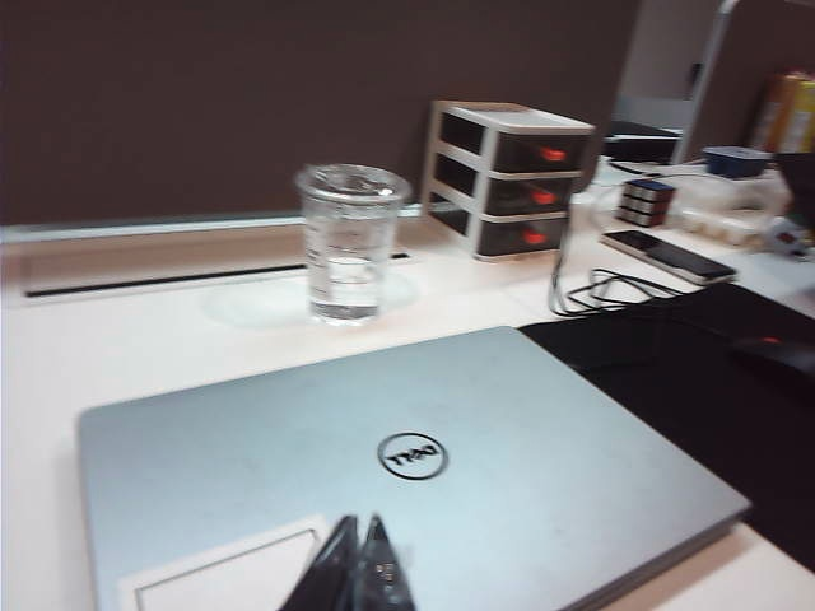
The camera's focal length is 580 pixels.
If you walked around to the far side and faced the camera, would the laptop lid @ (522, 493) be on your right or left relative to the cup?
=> left
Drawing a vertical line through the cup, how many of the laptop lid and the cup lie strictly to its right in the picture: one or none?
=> one
